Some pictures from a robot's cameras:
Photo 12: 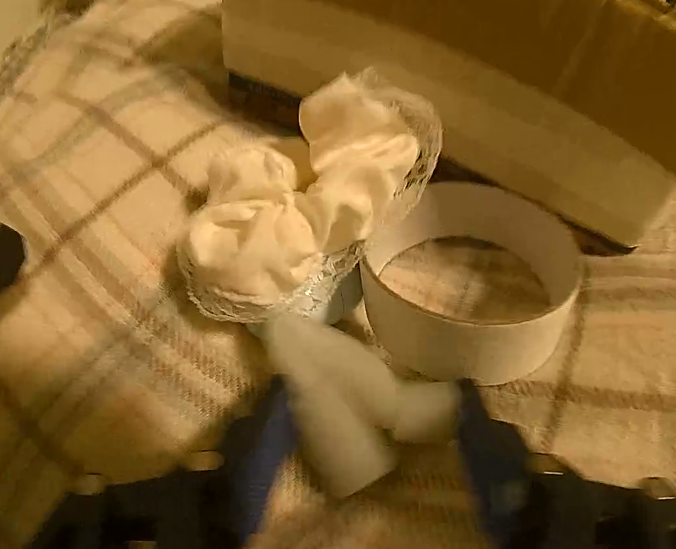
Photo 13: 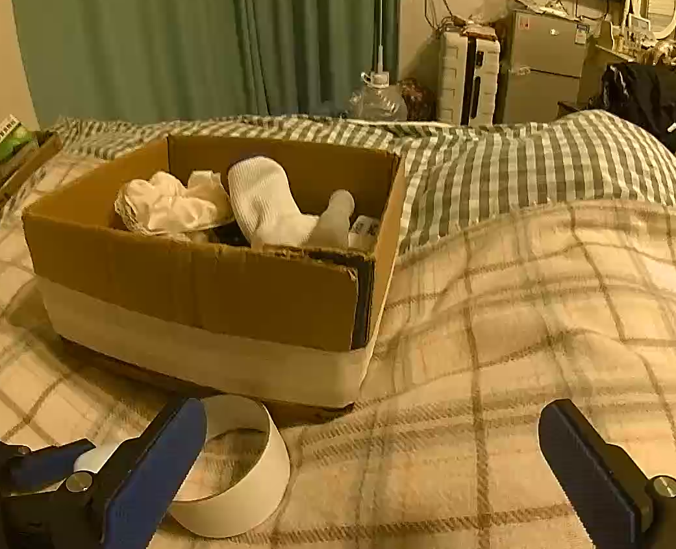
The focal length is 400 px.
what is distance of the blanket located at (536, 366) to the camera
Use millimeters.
It's 177 millimetres away.

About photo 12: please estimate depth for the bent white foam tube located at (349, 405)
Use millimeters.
The camera is 107 millimetres from the bent white foam tube located at (349, 405).

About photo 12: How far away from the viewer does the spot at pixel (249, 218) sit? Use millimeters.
About 114 millimetres.

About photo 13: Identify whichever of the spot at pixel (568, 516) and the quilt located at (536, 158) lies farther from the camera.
I think the quilt located at (536, 158).

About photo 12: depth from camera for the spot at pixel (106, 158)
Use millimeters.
Around 142 millimetres.

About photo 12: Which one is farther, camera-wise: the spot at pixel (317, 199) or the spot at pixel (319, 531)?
the spot at pixel (317, 199)

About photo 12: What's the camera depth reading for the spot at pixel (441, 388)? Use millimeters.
Approximately 108 millimetres.

